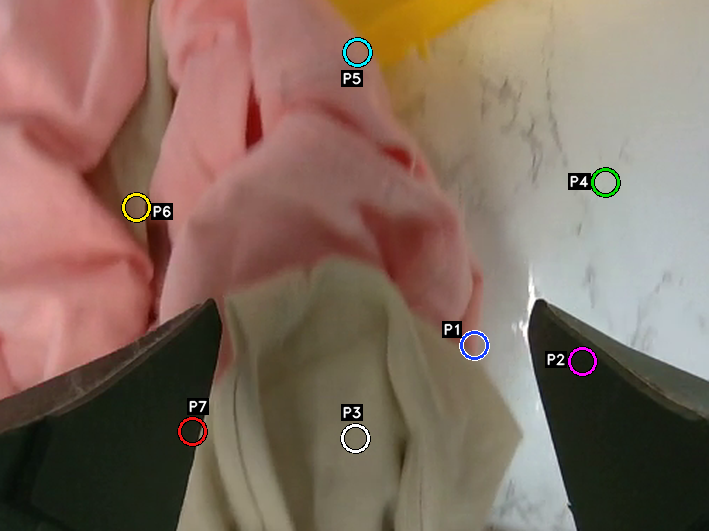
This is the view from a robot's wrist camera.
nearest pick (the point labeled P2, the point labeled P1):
The point labeled P2
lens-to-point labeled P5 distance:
6 inches
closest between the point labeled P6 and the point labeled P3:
The point labeled P3
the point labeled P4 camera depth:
9 inches
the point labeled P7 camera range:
5 inches
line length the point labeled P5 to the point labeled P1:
4 inches
